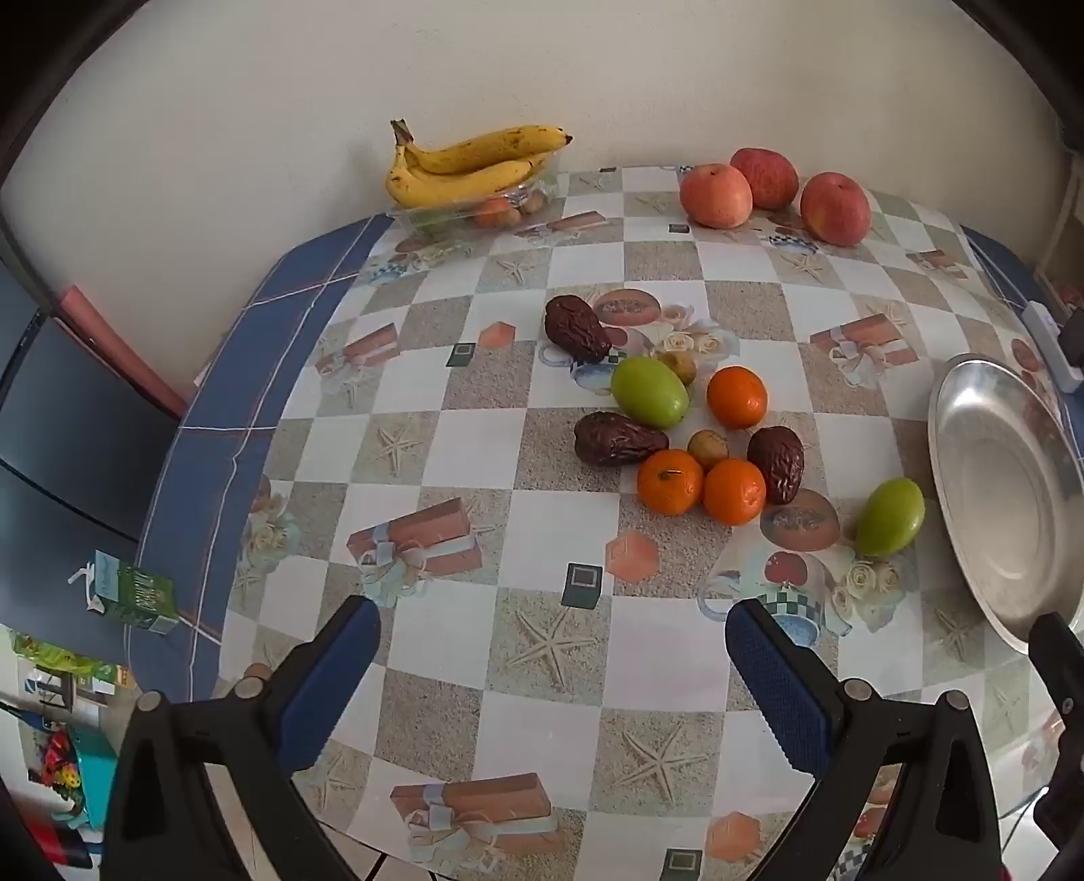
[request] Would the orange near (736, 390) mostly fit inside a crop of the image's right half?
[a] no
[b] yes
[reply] [b]
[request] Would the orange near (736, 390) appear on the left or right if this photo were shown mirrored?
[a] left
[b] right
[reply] [a]
